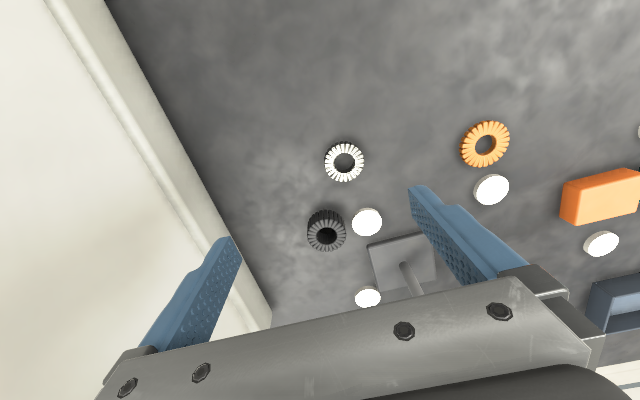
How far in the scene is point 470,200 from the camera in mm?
362

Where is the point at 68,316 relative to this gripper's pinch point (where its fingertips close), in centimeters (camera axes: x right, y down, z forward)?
(-16.1, 5.9, 0.5)

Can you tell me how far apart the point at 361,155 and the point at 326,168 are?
0.155ft

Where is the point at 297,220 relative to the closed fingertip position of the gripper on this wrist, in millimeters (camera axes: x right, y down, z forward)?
(-34, 15, 217)

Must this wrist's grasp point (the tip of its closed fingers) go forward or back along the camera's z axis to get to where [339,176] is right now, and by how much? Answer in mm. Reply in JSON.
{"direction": "forward", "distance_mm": 172}

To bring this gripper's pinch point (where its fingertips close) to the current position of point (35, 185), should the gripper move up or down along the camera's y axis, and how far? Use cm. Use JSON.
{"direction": "up", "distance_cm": 2.5}

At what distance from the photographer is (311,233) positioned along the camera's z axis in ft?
1.135

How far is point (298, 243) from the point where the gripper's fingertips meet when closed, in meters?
0.243

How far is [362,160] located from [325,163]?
0.156 feet

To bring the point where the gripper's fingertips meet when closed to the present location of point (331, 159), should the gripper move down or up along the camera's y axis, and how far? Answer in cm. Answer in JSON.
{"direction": "up", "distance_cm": 6.8}

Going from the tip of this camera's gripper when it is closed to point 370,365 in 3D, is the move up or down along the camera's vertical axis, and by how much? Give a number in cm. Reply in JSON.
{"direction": "down", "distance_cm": 1.8}

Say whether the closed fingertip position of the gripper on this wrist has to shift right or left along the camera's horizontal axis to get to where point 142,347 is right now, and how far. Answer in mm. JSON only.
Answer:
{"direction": "left", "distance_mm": 62}

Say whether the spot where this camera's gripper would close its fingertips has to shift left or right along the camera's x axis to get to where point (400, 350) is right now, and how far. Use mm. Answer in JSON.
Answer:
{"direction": "right", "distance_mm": 17}

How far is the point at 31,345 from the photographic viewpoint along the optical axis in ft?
0.456

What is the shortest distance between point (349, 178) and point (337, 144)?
48 millimetres

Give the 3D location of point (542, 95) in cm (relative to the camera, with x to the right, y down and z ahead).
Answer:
(27.1, -12.7, 30.2)

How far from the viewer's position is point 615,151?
334mm

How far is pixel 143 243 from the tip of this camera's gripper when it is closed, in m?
0.182

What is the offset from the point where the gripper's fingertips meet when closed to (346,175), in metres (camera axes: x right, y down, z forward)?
(0.035, -0.048, 0.171)

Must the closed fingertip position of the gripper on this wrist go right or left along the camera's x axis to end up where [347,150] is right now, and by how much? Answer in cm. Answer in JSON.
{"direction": "right", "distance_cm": 3.5}
